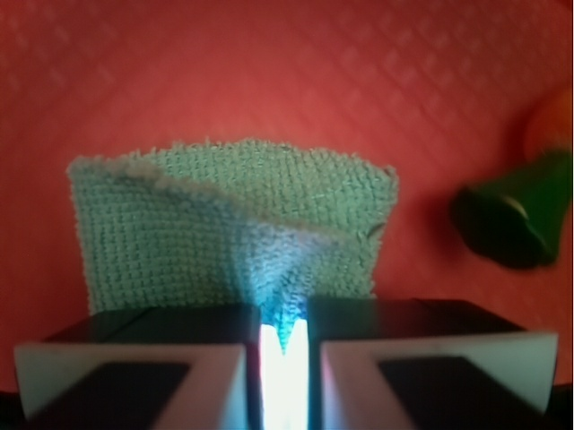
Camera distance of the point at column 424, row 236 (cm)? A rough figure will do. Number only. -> 8
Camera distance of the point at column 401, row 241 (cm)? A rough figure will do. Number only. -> 8
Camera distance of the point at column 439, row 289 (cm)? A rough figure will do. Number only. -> 8
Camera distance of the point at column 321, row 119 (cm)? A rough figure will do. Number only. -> 8
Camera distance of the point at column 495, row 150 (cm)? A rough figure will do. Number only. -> 9
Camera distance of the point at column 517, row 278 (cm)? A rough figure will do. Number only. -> 9
